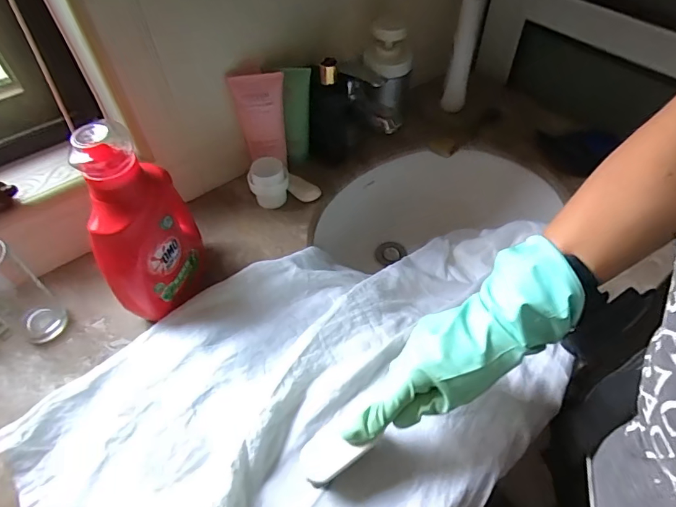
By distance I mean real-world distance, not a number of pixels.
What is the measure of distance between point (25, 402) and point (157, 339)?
0.531ft

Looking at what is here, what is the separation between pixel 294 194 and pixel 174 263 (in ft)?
0.77

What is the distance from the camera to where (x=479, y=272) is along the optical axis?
636mm

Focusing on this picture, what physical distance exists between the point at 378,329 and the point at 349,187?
30.6cm

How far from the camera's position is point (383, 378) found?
1.602ft

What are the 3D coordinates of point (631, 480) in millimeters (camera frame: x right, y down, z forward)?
(212, 164, 315)

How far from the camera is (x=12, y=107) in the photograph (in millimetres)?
576

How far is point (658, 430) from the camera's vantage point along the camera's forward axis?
0.842 feet

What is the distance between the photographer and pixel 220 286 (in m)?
0.55

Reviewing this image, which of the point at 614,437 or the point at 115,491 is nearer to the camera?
the point at 614,437

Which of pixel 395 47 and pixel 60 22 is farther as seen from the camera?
pixel 395 47

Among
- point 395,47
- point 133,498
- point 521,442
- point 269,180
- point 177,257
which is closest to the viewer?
point 133,498

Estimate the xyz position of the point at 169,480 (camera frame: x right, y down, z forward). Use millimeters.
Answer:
(-165, 222, 426)

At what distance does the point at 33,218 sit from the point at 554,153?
30.28 inches

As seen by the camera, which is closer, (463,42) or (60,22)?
(60,22)

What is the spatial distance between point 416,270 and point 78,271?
0.48m

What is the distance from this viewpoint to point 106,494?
1.364 ft

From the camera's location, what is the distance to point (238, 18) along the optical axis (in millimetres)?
583

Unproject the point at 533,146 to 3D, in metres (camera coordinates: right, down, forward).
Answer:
(0.334, -0.183, 0.742)

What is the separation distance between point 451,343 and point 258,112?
43.6 centimetres

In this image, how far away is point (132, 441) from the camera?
44.4 cm

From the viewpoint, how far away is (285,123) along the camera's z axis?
0.66 metres

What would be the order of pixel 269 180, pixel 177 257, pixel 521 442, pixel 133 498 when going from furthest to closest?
1. pixel 269 180
2. pixel 177 257
3. pixel 521 442
4. pixel 133 498
